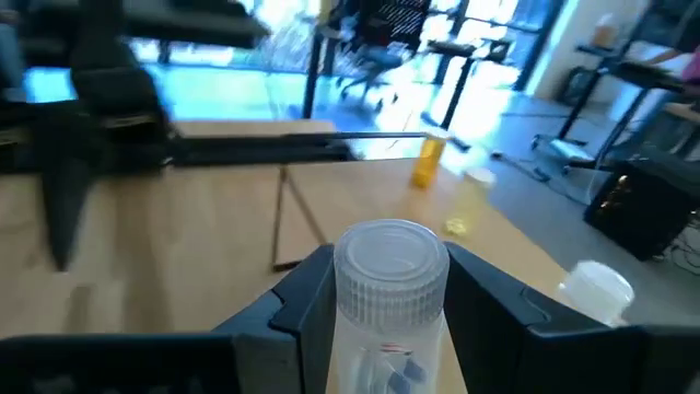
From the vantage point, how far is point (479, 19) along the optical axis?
4130mm

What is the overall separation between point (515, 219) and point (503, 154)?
103.3cm

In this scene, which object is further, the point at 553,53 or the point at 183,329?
the point at 553,53

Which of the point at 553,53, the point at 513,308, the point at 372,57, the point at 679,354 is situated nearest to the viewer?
the point at 679,354

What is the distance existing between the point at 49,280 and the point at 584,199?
10.404 feet

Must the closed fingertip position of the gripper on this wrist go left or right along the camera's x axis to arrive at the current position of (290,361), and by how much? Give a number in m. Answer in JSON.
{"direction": "left", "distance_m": 0.021}

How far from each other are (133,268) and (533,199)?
2689 millimetres

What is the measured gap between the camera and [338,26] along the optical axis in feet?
7.210

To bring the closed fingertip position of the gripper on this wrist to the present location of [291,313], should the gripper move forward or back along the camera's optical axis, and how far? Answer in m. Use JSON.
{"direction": "back", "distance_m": 0.045}

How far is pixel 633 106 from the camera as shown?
2.827 metres

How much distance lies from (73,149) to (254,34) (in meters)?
0.754

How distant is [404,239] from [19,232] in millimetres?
490

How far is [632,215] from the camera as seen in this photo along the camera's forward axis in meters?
2.261

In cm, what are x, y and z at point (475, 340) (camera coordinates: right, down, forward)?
(2.6, 3.2, 7.8)

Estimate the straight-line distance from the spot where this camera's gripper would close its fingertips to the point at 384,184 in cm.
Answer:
25.5

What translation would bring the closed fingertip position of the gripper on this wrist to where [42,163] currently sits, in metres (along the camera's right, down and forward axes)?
(-0.184, -0.037, 0.083)

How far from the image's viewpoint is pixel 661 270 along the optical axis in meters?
2.184

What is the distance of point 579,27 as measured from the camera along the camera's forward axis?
4.441 m

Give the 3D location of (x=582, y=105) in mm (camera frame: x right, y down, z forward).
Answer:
(2147, -881, 3353)

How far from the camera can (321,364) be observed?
0.081 meters

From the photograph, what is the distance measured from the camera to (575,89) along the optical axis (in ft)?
16.162

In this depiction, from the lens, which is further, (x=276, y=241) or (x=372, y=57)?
(x=372, y=57)

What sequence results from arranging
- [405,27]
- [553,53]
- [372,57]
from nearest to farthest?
[405,27], [372,57], [553,53]

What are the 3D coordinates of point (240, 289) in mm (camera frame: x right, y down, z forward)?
(-132, 103, 396)

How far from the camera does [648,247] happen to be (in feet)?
7.249

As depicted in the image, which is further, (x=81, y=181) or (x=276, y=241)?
(x=276, y=241)

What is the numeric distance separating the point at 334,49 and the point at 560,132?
7.772 feet
